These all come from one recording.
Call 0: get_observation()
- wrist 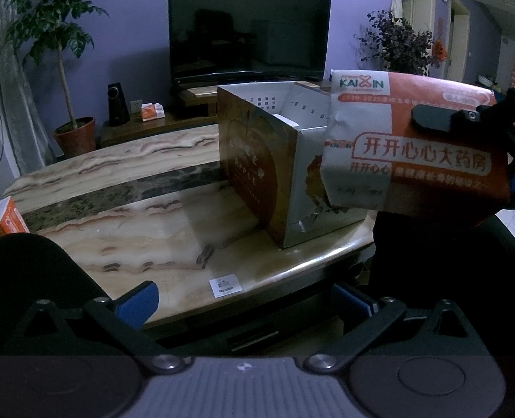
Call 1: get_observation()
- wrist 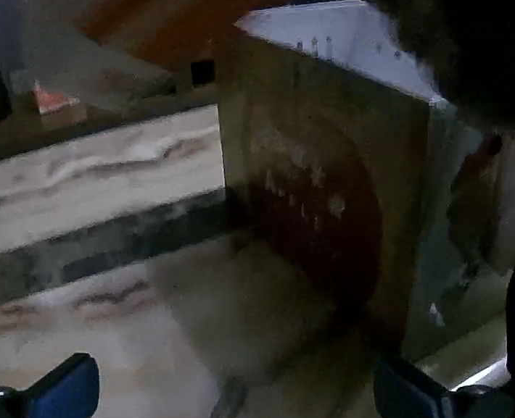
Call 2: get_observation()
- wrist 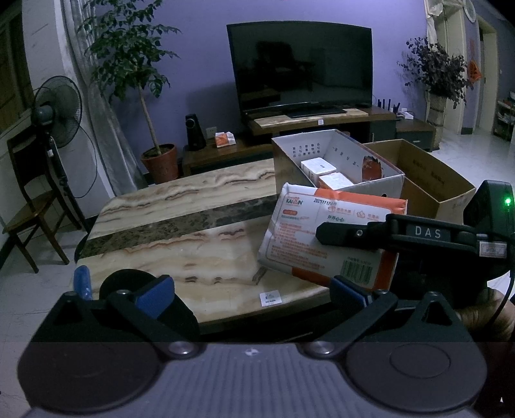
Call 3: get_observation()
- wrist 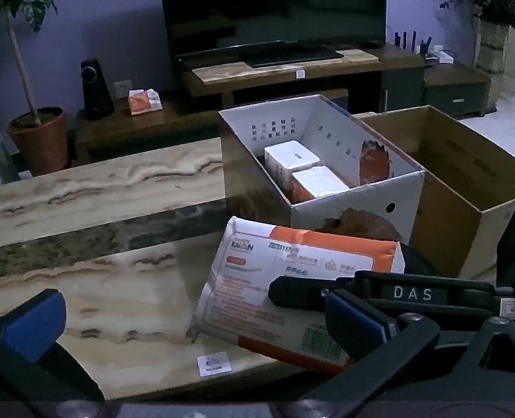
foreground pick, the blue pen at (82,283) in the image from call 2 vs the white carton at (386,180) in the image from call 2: the white carton
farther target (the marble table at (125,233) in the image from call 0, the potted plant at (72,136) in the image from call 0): the potted plant
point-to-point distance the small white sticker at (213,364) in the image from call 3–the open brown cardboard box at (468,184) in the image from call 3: 690 millimeters
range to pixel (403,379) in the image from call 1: 121 millimeters
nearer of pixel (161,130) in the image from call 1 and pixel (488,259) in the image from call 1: pixel (488,259) in the image from call 1
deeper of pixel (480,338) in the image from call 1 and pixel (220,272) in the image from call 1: pixel (220,272) in the image from call 1
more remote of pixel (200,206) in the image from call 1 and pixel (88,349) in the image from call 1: pixel (200,206) in the image from call 1
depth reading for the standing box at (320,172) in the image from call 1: 424 millimeters
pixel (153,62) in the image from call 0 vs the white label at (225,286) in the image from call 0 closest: the white label at (225,286) in the image from call 0
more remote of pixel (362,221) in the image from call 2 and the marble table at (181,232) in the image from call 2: the marble table at (181,232) in the image from call 2
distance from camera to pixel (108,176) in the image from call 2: 1498 millimeters
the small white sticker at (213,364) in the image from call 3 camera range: 551 millimeters
